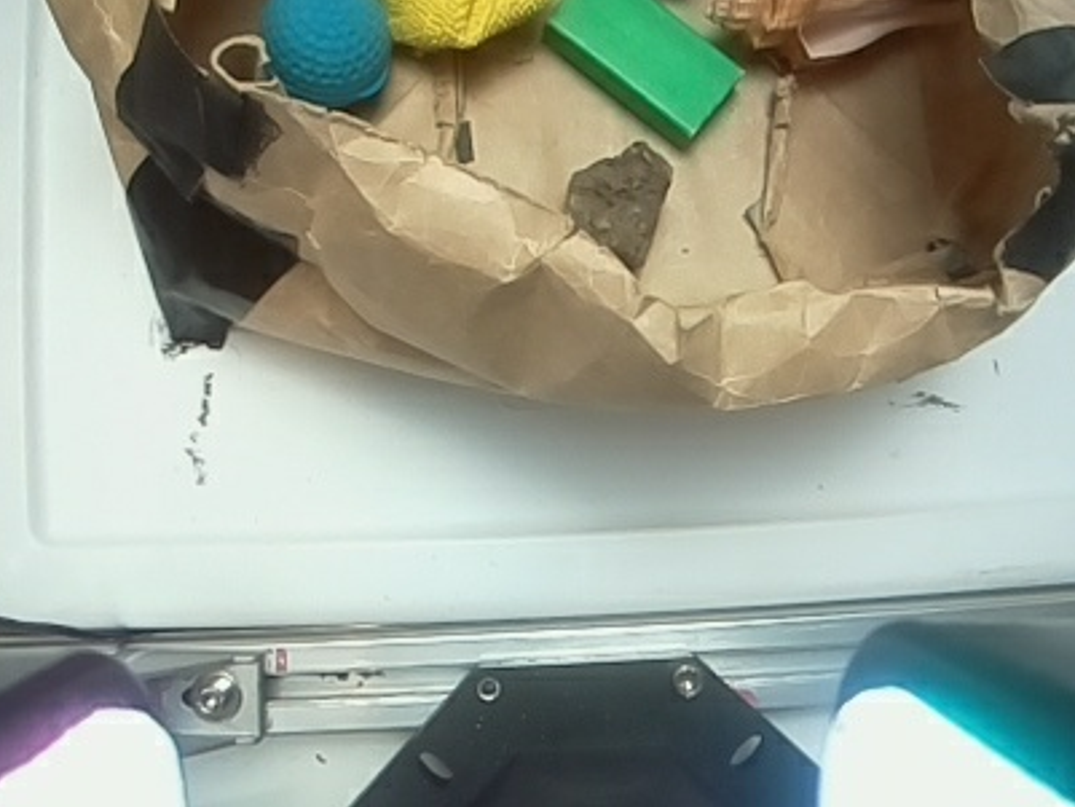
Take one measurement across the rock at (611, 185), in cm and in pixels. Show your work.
Physical size: about 2.8 cm
Edge pixels: (587, 166), (656, 221)
Size in the image = sqrt((656 - 587)^2 + (221 - 166)^2) = 88 px
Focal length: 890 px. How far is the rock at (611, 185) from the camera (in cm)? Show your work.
Distance from the camera = focal length * physical size / size in the image = 890 * 2.8 / 88 = 28.3 cm
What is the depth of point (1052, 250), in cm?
19.6
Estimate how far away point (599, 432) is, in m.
0.294
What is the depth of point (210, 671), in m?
0.285
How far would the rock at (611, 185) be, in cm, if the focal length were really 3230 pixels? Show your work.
Distance from the camera = focal length * physical size / size in the image = 3230 * 2.8 / 88 = 102.8 cm
